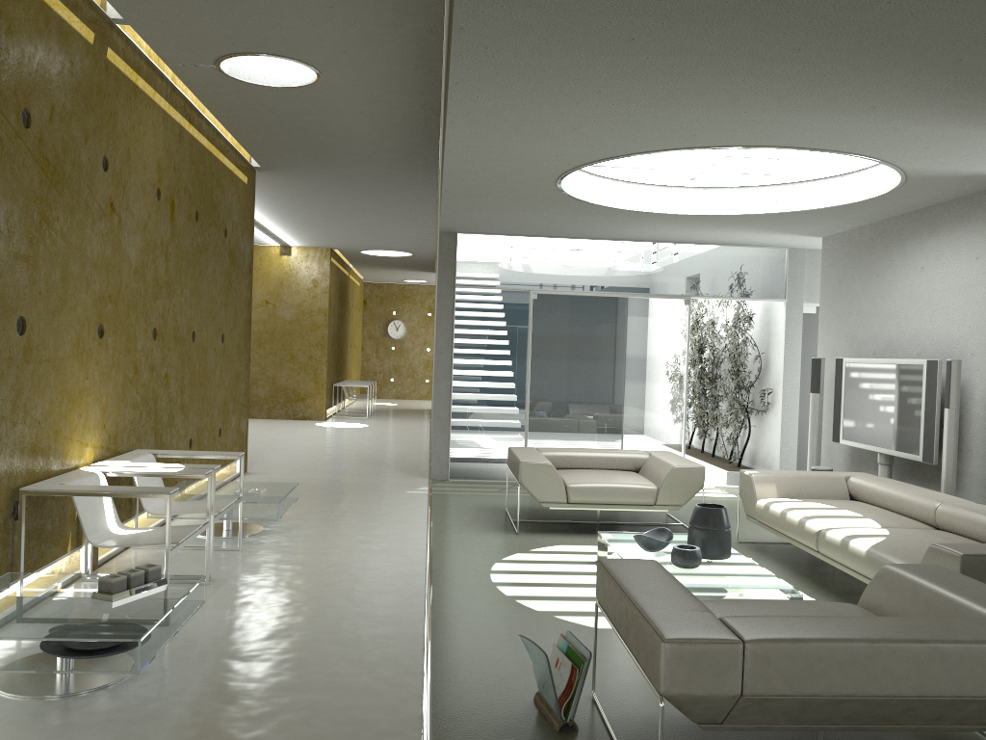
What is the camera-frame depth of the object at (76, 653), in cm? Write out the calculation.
Edge pixels: (39, 644), (137, 646)
Physical size across the view ≈ 38.7 cm
Size in the image = sqrt((137 - 39)^2 + (646 - 644)^2) = 98 px
Focal length ≈ 850 px
Distance = focal length * physical size / size in the image = 850 * 38.7 / 98 = 335.7 cm
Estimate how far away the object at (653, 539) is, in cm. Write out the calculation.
Edge pixels: (638, 544), (672, 533)
Physical size across the view ≈ 22.9 cm
Size in the image = sqrt((672 - 638)^2 + (544 - 533)^2) = 36 px
Distance = focal length * physical size / size in the image = 850 * 22.9 / 36 = 540.7 cm
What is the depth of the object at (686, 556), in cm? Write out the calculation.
Edge pixels: (670, 556), (701, 556)
Physical size across the view ≈ 18.1 cm
Size in the image = 701 - 670 = 31 px
Distance = focal length * physical size / size in the image = 850 * 18.1 / 31 = 496.3 cm
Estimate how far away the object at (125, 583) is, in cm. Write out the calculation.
Edge pixels: (92, 596), (165, 578)
Physical size across the view ≈ 32.9 cm
Size in the image = sqrt((165 - 92)^2 + (596 - 578)^2) = 75 px
Distance = focal length * physical size / size in the image = 850 * 32.9 / 75 = 372.9 cm
